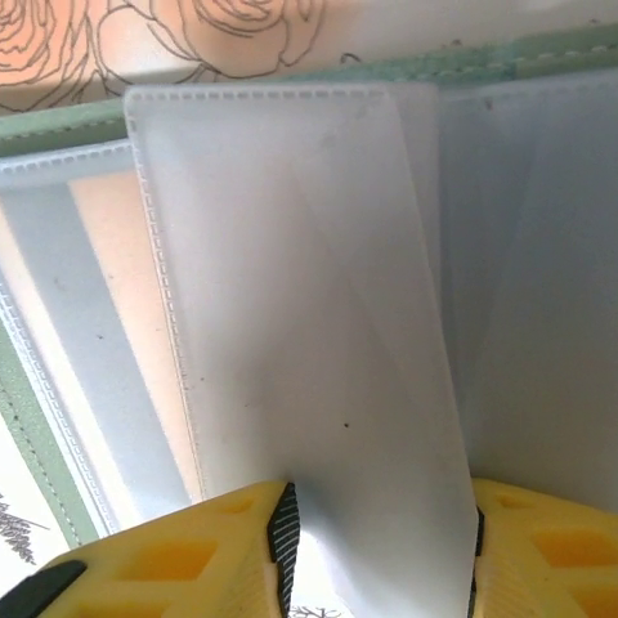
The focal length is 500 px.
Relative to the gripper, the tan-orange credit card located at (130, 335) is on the left.
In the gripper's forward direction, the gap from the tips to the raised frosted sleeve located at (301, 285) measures 0.5 cm.
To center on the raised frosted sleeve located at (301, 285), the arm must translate left.
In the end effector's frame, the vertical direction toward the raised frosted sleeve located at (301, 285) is up.
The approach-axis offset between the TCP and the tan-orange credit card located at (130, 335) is 1.6 cm.
